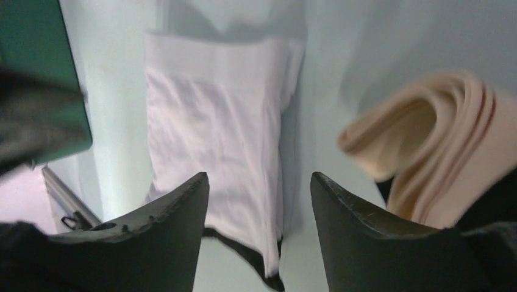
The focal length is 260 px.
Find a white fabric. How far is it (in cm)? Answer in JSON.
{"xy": [221, 85], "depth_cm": 22.3}
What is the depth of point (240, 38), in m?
0.200
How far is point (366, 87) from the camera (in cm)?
15.5
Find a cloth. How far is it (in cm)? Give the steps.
Pixel: (433, 140)
Opposite edges: (402, 89), (481, 195)
Size in pixels = sqrt((481 - 402)**2 + (195 - 89)**2) = 132 px
True size ~ 5.6 cm
Depth = focal length * true size / size in pixels = 260 * 5.6 / 132 = 11.0 cm
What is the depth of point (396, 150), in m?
0.137
